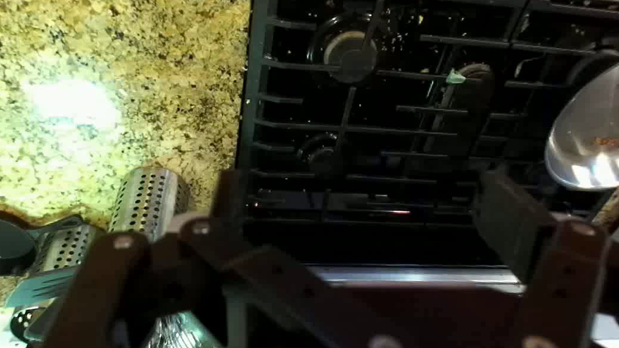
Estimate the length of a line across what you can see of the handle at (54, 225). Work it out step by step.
True span ≈ 9.7 cm
Endpoints: (29, 233), (82, 218)
Span in the image = sqrt((82 - 29)^2 + (233 - 218)^2) = 55 px
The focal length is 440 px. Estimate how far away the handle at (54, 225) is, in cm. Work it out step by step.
Depth = focal length * true span / span in the image = 440 * 9.7 / 55 = 77.6 cm
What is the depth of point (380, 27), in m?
0.645
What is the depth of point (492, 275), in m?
0.809
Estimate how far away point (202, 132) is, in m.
0.716
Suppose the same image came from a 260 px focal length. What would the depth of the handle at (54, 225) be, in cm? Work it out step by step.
Depth = focal length * true span / span in the image = 260 * 9.7 / 55 = 45.9 cm
